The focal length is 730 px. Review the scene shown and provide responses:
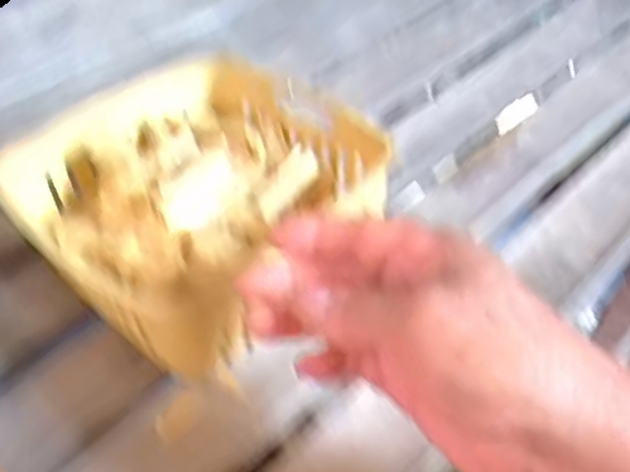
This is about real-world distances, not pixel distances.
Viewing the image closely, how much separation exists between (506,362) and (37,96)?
49.8 centimetres

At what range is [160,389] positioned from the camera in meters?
0.403

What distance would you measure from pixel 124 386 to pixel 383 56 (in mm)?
377

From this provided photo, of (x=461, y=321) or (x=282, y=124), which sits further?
(x=282, y=124)

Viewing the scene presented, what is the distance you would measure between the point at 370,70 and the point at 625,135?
8.43 inches

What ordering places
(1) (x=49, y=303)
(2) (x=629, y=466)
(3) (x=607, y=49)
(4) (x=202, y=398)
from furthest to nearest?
1. (3) (x=607, y=49)
2. (1) (x=49, y=303)
3. (4) (x=202, y=398)
4. (2) (x=629, y=466)

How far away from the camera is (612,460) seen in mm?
228

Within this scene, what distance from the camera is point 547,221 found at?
1.597 feet

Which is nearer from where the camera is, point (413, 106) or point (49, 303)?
point (49, 303)

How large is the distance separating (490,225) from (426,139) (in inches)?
4.27

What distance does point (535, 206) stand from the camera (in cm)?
49.3

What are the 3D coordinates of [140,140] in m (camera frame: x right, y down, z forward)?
(-0.113, -0.062, 0.482)

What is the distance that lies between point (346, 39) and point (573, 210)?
11.09 inches

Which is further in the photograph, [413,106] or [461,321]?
[413,106]

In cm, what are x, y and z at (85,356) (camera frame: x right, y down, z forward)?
(-13.1, 6.9, 42.3)

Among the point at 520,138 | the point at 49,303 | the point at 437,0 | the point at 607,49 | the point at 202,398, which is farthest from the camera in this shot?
the point at 437,0

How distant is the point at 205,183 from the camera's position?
443mm

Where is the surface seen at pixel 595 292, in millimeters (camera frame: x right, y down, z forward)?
(169, 34, 438)

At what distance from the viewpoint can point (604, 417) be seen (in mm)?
230

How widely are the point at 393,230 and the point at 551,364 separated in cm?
8.0

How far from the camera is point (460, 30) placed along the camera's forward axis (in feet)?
2.217

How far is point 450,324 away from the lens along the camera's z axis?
23.9 centimetres

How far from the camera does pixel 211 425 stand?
38.8 centimetres
